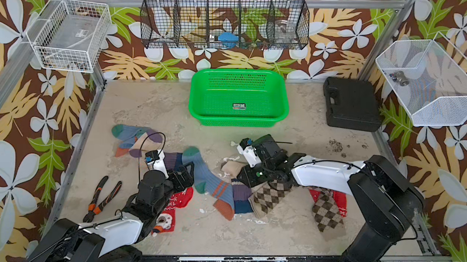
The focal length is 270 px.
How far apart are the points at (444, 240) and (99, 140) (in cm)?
118.0
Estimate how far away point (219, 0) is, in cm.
93.1
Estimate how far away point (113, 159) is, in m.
0.985
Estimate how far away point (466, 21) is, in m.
0.730
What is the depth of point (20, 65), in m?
0.721
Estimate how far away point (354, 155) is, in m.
0.993
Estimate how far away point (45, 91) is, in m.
0.868
